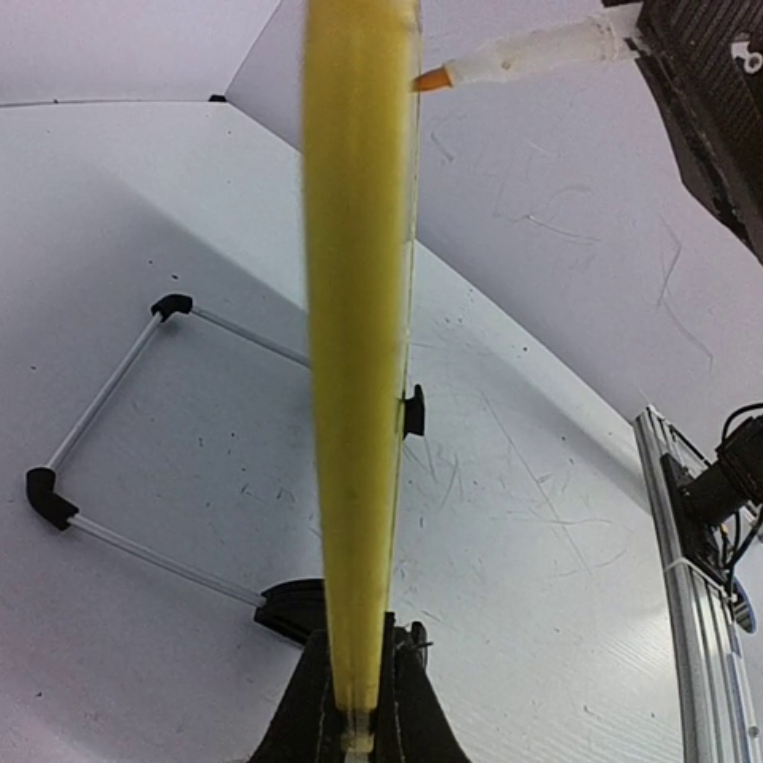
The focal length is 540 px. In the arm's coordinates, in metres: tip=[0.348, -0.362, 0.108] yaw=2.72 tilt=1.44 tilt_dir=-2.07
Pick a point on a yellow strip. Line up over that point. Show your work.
Yellow strip: pixel (361, 40)
Where the gripper would land: (195, 751)
Error right in the image ≈ -0.051 m (measured in the arm's xy plane; from this camera angle, the point appears right of the landing spot)
Error up in the image ≈ -0.014 m (measured in the arm's xy plane; from this camera angle, the point appears above the landing spot)
Image right, in the arm's axes = (cos(yaw), sin(yaw)) = (cos(2.72), sin(2.72)) = (-0.912, 0.409)
Image up, in the arm's axes = (-sin(yaw), cos(yaw)) = (-0.409, -0.912)
Move = error right · image right + error up · image up = -0.051 · (-0.912, 0.409) + (-0.014) · (-0.409, -0.912) = (0.052, -0.008) m
New position = tip + move = (0.348, -0.362) + (0.052, -0.008) = (0.400, -0.370) m
Length of the move = √(0.052² + (-0.008)²) = 0.053 m
Lined up before the move (within 0.02 m)? 0.053 ≥ 0.02, so no
